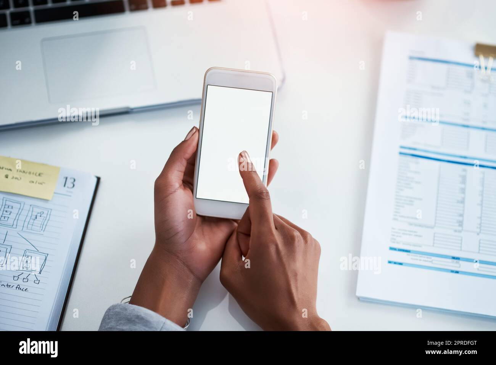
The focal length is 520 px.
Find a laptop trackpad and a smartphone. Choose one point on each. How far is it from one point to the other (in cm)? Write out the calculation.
Laptop trackpad: at (97, 64), depth ≈ 52.1 cm
Smartphone: at (230, 137), depth ≈ 48.1 cm
Gap in the image plane ≈ 15.3 cm
Depth gap = 52.1 − 48.1 = 4.0 cm
Total distance = √(gap in the image plane² + depth gap²) = √(15.3² + 4.0²) = 15.8 cm
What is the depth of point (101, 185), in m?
0.52
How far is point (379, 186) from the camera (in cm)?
51.8
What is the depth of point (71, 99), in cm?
51.3
